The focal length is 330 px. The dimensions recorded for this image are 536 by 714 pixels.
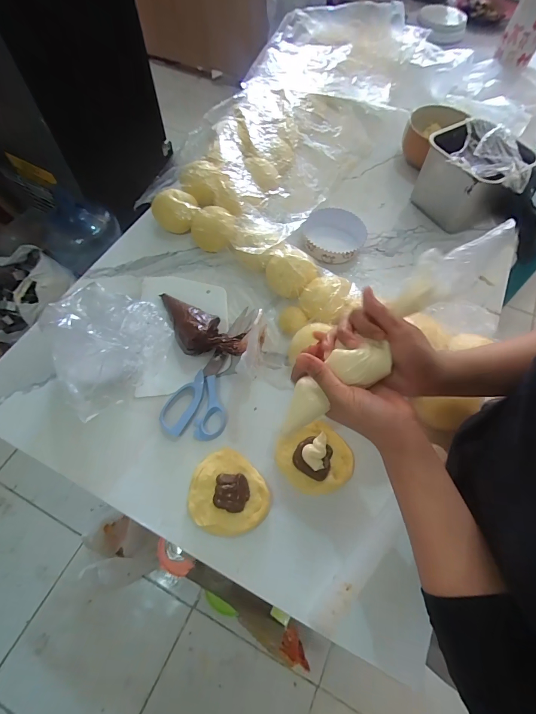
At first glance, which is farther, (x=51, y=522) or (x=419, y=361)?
(x=51, y=522)

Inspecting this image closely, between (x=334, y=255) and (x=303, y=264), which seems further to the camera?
(x=334, y=255)

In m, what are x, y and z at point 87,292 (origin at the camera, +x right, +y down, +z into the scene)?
(-0.210, -0.076, 0.388)

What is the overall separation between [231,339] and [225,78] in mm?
2387

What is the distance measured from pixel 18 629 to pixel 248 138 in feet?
4.31

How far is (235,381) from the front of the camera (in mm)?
439

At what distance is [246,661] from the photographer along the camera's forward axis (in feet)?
3.42

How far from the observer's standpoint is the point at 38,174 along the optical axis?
1.21m

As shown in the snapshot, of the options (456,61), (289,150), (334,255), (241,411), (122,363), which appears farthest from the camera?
(456,61)

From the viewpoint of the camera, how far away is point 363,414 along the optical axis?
0.28 m

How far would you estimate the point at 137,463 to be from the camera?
0.40 m

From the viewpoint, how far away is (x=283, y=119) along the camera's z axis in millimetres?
607

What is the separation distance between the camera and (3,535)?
3.319 feet

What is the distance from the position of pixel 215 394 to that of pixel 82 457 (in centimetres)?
17.1

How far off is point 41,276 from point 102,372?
1.01 meters

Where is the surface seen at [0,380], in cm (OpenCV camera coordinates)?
(-34.6, 3.1, 43.0)

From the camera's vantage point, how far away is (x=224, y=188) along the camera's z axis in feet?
1.70

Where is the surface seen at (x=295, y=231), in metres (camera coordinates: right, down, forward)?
(0.042, -0.196, 0.519)

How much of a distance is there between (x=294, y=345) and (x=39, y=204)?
1.48 m

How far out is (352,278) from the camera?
1.719ft

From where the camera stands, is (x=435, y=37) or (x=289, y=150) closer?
(x=289, y=150)

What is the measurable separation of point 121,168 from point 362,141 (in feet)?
4.43

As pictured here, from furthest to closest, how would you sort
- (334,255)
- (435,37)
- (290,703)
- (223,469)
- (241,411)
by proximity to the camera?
(290,703), (435,37), (334,255), (241,411), (223,469)
